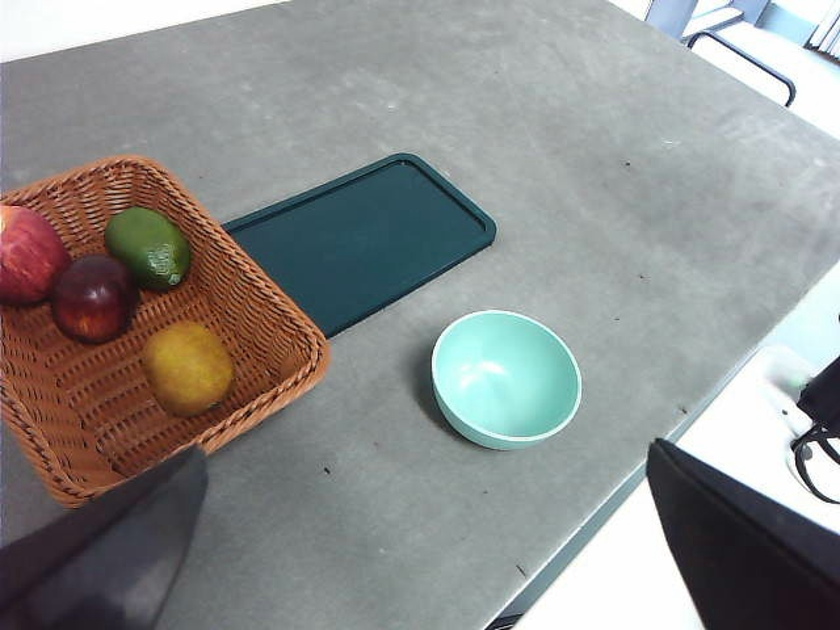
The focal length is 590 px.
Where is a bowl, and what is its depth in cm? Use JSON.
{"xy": [505, 377], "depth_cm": 52.1}
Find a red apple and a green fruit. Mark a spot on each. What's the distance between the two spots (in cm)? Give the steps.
Red apple: at (33, 255), depth ≈ 44.5 cm
Green fruit: at (141, 236), depth ≈ 47.8 cm
Difference across the image ≈ 6.7 cm
Depth difference = 47.8 - 44.5 = 3.3 cm
Total distance = √(difference across the image² + depth difference²) = √(6.7² + 3.3²) = 7.5 cm
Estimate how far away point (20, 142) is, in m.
0.61
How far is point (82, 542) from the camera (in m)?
0.09
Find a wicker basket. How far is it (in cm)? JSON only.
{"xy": [85, 419], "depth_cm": 43.4}
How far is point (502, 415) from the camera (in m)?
0.50
